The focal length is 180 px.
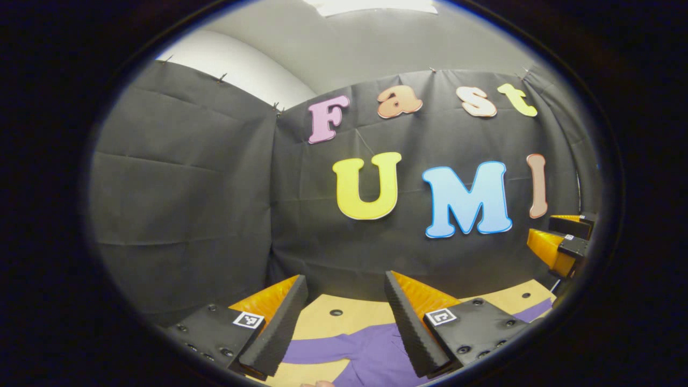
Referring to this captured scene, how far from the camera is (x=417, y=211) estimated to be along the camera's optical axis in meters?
0.73

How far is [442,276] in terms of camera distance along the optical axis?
0.59 m

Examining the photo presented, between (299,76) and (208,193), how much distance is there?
3172 millimetres

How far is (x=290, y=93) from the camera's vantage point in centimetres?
232.5

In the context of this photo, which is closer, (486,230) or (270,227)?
(486,230)

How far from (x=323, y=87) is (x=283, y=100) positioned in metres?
1.15

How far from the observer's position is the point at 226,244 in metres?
0.80

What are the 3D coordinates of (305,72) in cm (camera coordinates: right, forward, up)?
(-73.0, 236.7, 268.1)

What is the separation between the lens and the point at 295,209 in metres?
1.08

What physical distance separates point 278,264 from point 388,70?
132.35 inches

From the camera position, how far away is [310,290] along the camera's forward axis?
908 mm

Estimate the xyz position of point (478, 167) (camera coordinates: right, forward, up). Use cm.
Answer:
(61.7, 60.0, 15.5)

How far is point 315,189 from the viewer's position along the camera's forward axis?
3.406 ft

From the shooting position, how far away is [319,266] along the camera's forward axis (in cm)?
91.9

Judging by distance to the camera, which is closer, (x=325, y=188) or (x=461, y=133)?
(x=461, y=133)

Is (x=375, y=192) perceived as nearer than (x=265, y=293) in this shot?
No

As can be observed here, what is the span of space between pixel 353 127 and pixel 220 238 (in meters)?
1.12

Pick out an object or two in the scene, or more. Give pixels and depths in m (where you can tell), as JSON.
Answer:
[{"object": "purple garment", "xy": [371, 352]}, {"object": "light wooden table", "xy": [344, 320], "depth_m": 0.565}]
